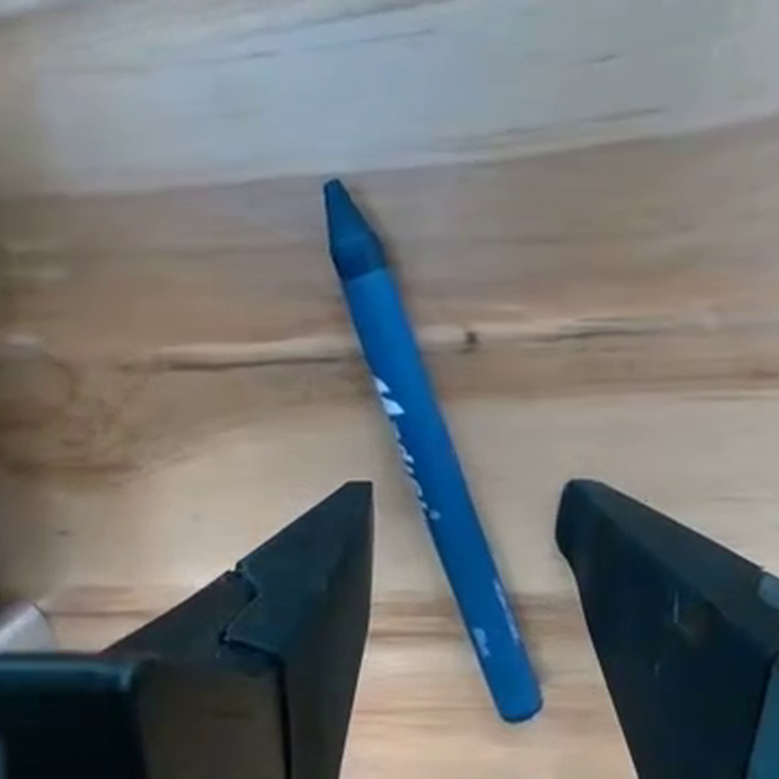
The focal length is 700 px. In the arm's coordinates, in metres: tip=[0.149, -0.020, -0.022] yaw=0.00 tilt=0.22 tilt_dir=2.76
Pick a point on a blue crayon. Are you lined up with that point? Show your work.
Blue crayon: at (416, 444)
Where the gripper would land: (489, 518)
Error right in the picture ≈ -0.011 m
Error up in the picture ≈ 0.012 m
Picture right, in the arm's axes = (cos(yaw), sin(yaw)) = (cos(0.00), sin(0.00)) = (1.000, 0.000)
Picture up, in the arm's axes = (-sin(yaw), cos(yaw)) = (0.000, 1.000)
Move = error right × picture right + error up × picture up = -0.011 × (1.000, 0.000) + 0.012 × (0.000, 1.000) = (-0.011, 0.012) m
Goal = tip + move = (0.149, -0.020) + (-0.011, 0.012) = (0.138, -0.008) m
Distance to move = √((-0.011)² + 0.012²) = 0.016 m
Lined up (within 0.02 m)? 0.016 < 0.02, so yes
